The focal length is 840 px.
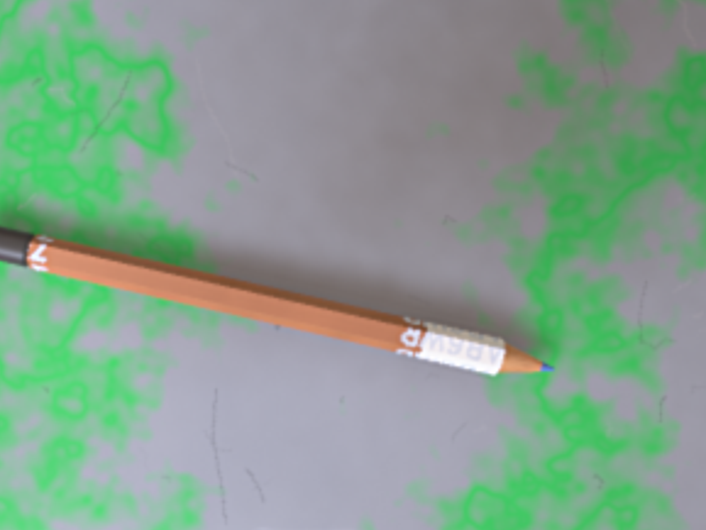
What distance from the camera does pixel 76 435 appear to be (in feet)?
0.612

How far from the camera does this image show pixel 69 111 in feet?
0.614

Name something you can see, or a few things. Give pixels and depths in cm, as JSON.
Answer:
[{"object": "pencil", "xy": [252, 301], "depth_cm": 18.2}]

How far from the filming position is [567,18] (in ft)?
0.634

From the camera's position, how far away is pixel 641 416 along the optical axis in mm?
194
